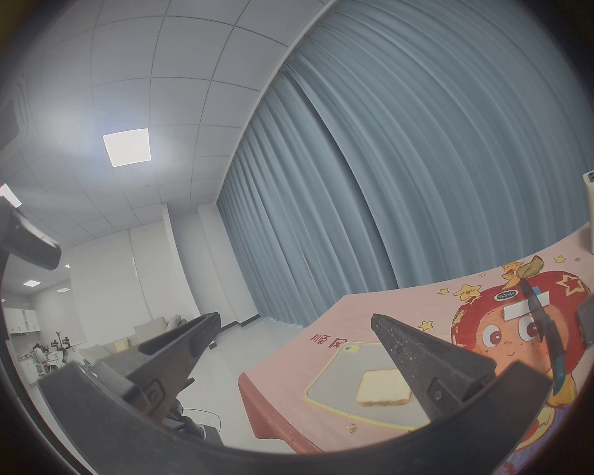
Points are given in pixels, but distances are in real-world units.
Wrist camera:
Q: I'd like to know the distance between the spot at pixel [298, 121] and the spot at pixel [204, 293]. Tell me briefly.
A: Somewhere around 3.55 m.
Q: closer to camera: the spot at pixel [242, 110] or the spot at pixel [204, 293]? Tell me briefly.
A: The spot at pixel [242, 110], by the look of it.
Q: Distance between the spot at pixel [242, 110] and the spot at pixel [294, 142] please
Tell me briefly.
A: That's roughly 0.96 m.
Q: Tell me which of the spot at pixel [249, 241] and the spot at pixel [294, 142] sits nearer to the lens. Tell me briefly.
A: Pretty sure it's the spot at pixel [294, 142].
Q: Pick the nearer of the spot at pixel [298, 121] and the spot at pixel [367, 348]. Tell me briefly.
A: That would be the spot at pixel [367, 348].
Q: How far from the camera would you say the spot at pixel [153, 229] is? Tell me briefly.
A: Its depth is about 2.77 m.
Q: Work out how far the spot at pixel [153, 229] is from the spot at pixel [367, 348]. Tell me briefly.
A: The distance is about 4.11 m.
